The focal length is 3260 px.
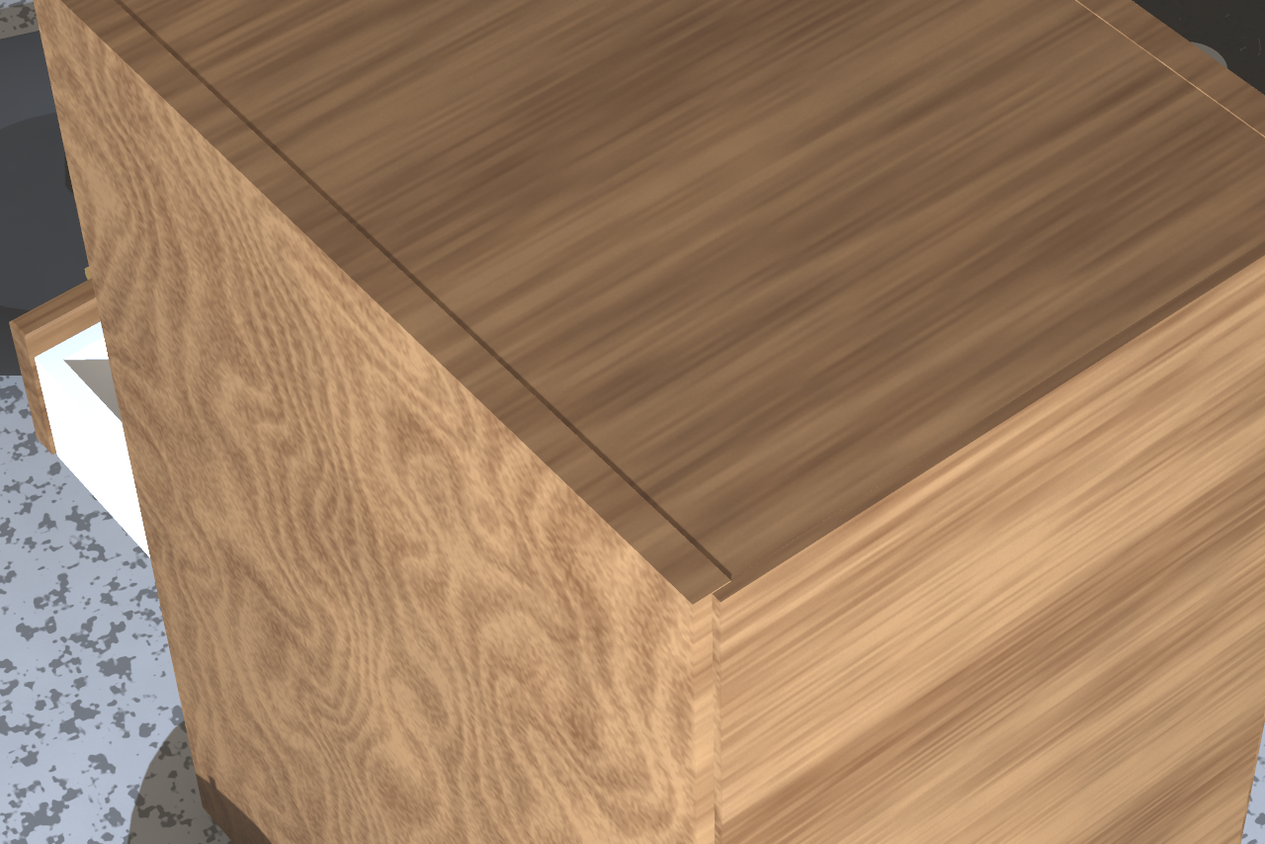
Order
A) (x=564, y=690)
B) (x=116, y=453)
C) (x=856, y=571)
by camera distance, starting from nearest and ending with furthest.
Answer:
(x=856, y=571)
(x=564, y=690)
(x=116, y=453)

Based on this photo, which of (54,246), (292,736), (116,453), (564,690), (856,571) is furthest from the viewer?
(54,246)

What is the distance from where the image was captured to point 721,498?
2.734ft

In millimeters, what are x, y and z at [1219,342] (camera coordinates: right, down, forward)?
(162, -22, 900)

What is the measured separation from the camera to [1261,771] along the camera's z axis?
1301 millimetres

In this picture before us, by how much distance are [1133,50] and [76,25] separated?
31.2cm

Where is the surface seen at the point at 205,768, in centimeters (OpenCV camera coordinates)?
(-16.6, 13.5, 126.9)

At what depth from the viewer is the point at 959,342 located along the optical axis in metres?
0.87

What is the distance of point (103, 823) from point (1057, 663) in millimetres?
487

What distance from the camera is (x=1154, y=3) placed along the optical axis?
110.31 inches

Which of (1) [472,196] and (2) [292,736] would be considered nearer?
(1) [472,196]

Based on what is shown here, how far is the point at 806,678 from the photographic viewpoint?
0.86 m

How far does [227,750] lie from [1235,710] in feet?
1.27

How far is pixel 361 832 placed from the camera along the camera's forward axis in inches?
44.86

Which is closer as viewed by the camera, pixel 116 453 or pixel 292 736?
pixel 292 736

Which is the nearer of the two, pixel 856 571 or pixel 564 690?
pixel 856 571

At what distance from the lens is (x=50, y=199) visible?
5.035 feet

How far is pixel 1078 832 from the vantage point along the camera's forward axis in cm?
104.0

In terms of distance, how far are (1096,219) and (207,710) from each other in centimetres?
46.6

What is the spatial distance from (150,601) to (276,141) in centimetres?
48.3

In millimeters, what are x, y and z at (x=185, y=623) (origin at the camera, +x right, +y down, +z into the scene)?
(-163, 74, 1191)

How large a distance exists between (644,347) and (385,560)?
14.8 centimetres

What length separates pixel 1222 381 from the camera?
3.005ft
